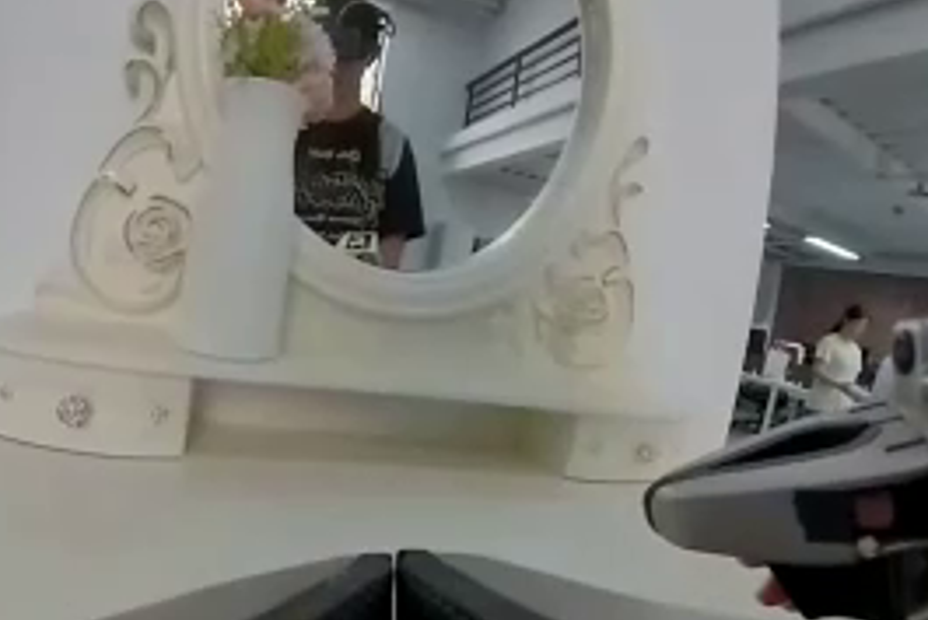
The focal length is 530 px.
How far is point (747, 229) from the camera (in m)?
0.76
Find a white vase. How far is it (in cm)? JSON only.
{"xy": [232, 215], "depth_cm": 42.7}
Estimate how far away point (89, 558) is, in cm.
26.4
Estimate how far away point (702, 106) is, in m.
0.69
